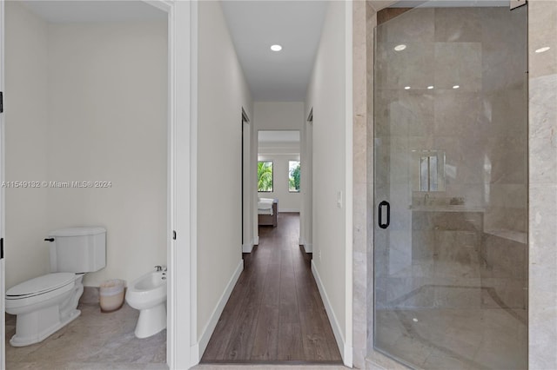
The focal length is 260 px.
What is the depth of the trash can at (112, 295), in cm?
245.1
